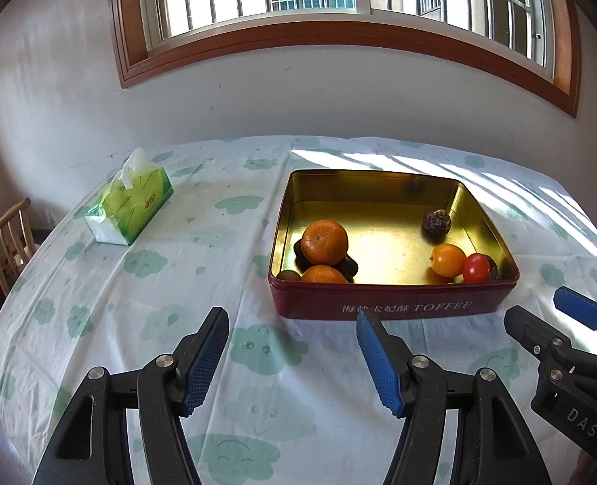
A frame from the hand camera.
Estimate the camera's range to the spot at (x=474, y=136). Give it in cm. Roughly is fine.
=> 53 cm
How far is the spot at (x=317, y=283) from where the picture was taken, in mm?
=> 176 mm
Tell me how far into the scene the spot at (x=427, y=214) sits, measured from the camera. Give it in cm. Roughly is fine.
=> 28 cm
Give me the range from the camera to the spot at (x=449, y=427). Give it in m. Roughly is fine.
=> 0.12 m
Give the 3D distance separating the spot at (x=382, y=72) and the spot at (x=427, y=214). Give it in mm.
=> 447 mm
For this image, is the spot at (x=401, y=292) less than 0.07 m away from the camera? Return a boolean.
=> false
